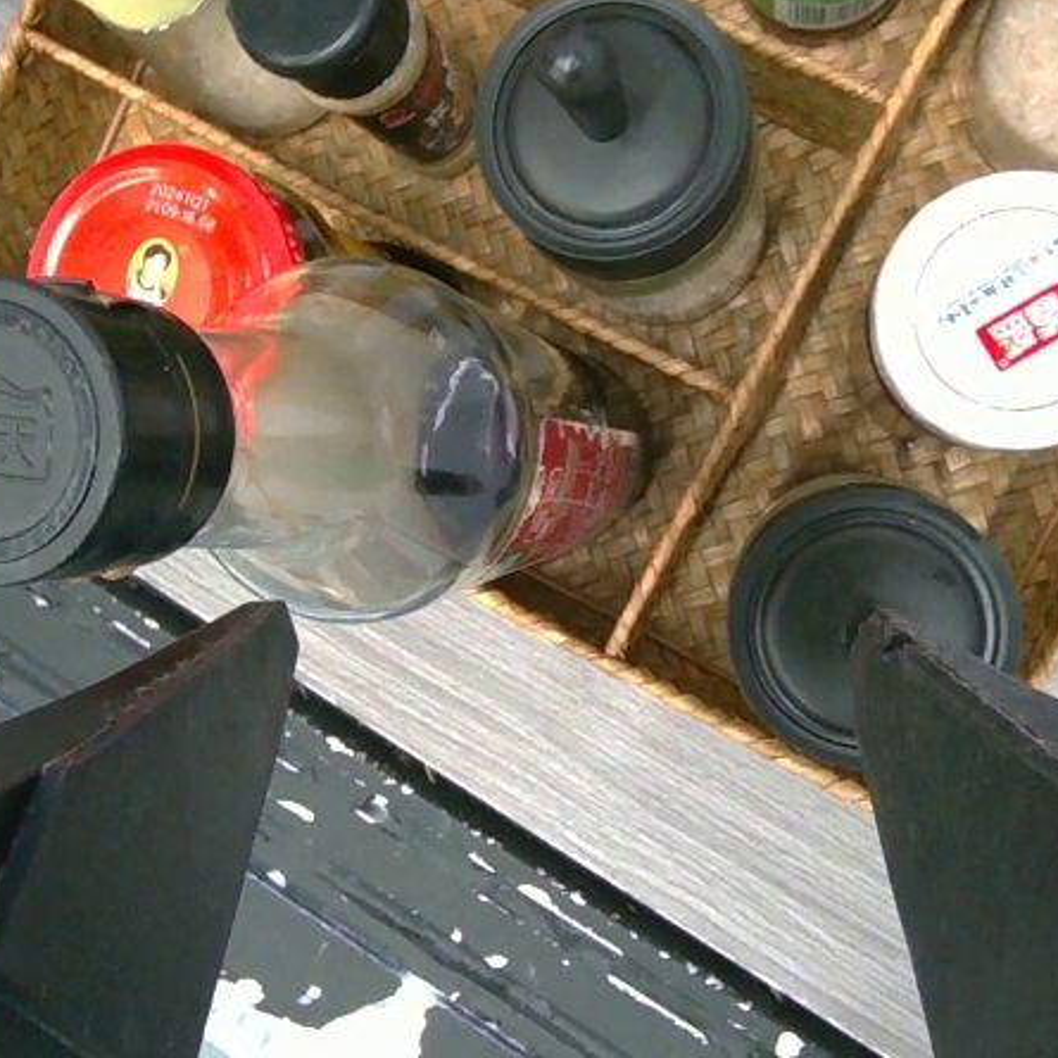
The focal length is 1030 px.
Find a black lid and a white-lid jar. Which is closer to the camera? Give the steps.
Black lid: pixel (43, 398), depth ≈ 9.8 cm
White-lid jar: pixel (1018, 315), depth ≈ 22.3 cm
Compare the depths: 9.8 < 22.3
Closer to the camera: black lid
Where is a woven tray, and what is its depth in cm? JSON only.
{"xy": [759, 386], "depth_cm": 28.1}
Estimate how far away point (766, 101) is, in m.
0.310
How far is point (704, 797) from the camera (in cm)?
34.3
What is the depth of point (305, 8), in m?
0.242
